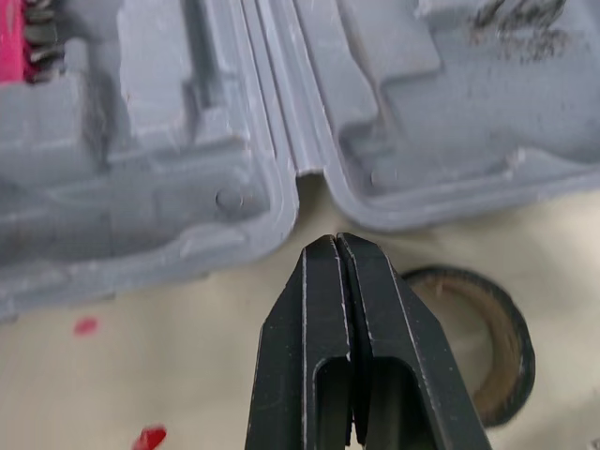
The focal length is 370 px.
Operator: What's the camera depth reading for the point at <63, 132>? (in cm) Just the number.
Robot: 10.0
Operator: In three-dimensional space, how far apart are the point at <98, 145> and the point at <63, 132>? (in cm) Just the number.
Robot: 0.9
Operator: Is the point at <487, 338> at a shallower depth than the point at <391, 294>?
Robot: nope
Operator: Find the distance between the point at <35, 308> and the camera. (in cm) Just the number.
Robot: 8.5
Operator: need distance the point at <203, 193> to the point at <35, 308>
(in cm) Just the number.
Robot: 4.9
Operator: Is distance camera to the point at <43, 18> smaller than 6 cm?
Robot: nope
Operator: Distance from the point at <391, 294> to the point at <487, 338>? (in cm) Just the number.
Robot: 5.2
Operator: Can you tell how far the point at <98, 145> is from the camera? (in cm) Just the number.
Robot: 10.6
